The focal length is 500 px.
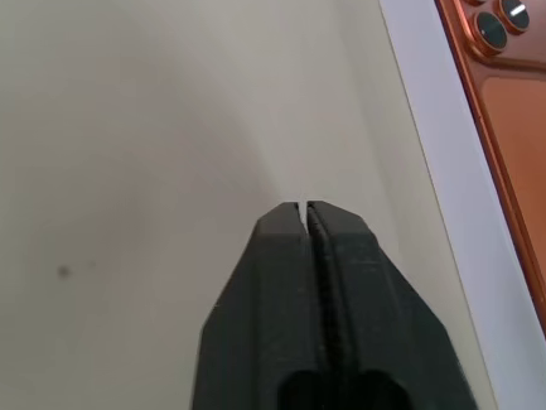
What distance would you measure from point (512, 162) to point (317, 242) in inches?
4.23

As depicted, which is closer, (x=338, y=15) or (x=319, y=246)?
(x=319, y=246)

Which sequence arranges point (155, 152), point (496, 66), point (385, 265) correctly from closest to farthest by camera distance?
point (385, 265), point (155, 152), point (496, 66)

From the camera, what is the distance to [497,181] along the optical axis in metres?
0.15

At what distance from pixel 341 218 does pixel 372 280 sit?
0.058ft

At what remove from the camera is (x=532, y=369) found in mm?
146

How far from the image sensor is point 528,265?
15.0 cm

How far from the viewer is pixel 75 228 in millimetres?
108

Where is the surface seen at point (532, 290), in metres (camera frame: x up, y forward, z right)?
(-0.025, 0.149, 0.076)

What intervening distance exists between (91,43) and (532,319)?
0.14 metres

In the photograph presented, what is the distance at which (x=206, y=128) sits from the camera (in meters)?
0.13

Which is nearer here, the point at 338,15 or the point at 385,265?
the point at 385,265

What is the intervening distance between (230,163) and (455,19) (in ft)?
0.31

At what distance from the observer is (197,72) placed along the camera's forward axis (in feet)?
0.45

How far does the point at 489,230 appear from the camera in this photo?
0.15 m

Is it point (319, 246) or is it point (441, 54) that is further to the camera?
point (441, 54)

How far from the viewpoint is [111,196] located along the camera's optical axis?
114 millimetres

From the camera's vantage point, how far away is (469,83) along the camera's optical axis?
0.16 m

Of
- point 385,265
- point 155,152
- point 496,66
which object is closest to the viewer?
point 385,265

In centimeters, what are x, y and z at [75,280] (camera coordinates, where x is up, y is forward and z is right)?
(-1.6, 10.4, -4.2)

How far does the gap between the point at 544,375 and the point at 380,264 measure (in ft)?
0.33

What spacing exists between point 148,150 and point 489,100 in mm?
112

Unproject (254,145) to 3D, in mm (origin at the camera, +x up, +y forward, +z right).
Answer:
(17, 140, -5)
